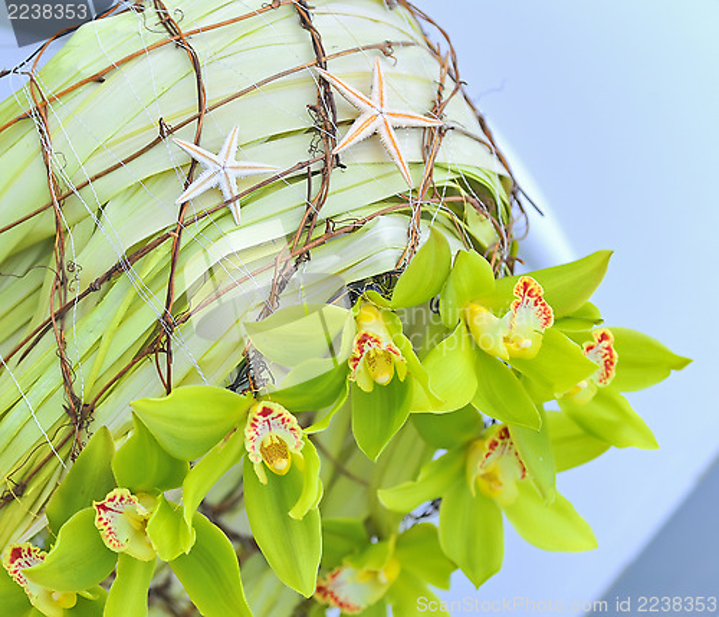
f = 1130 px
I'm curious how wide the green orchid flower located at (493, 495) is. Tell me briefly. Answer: roughly 3.0 inches
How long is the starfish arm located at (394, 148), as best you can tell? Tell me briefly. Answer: Probably 0.9 inches.
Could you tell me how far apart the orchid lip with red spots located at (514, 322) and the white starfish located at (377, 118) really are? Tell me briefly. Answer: About 3.0 inches.
